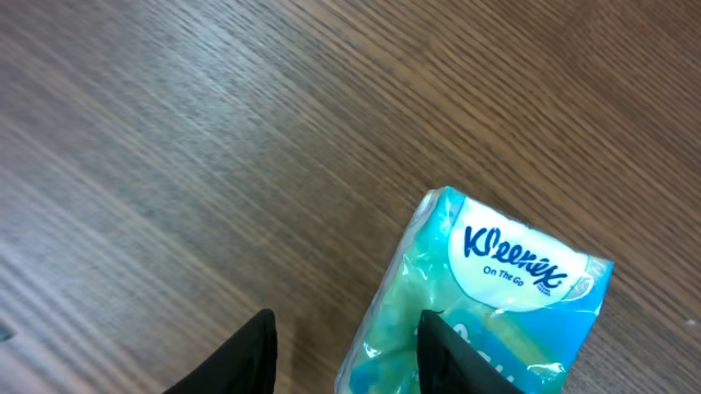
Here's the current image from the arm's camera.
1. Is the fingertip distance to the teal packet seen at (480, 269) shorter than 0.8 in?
no
